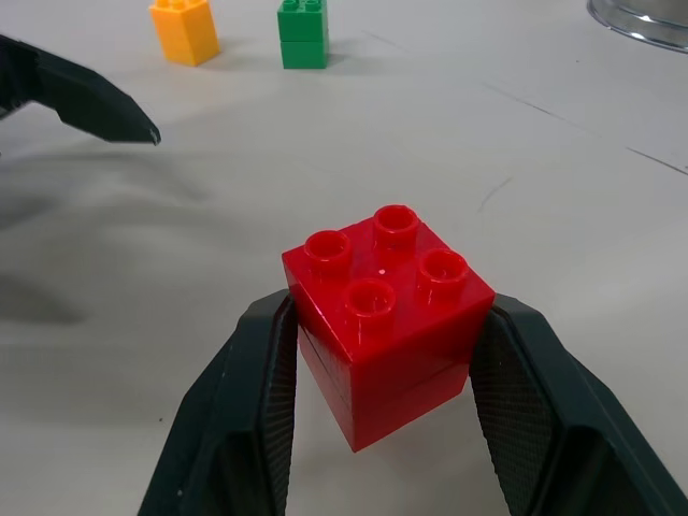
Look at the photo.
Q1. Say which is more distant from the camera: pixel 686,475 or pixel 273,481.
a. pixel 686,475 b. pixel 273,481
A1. a. pixel 686,475

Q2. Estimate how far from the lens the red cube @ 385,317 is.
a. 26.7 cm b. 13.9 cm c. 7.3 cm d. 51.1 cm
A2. c. 7.3 cm

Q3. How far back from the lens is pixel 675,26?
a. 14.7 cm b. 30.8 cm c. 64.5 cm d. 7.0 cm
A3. b. 30.8 cm

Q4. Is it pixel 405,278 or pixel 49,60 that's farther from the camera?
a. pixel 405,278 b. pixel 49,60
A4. b. pixel 49,60

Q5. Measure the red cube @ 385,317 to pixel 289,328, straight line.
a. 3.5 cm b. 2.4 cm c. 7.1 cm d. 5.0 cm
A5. b. 2.4 cm

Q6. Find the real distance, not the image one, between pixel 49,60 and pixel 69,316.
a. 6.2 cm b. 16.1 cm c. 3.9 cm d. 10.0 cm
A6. d. 10.0 cm

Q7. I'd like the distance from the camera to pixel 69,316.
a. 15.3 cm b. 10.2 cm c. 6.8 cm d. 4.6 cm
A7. a. 15.3 cm

